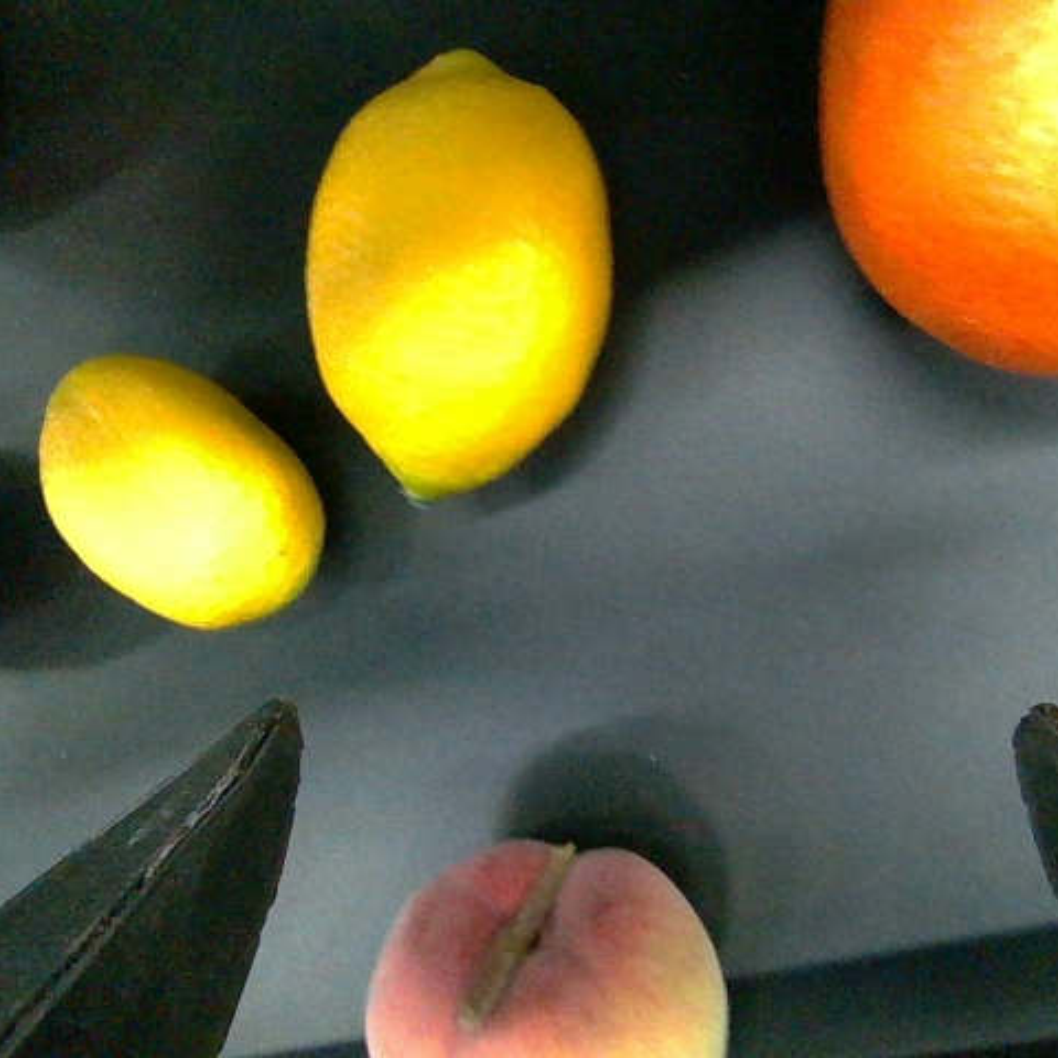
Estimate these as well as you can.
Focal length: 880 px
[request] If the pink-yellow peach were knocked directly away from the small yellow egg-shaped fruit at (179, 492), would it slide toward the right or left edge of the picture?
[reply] Right.
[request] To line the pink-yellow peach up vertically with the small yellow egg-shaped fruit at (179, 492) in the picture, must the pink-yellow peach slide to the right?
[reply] No.
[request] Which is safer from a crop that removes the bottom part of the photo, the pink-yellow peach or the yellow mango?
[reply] The yellow mango.
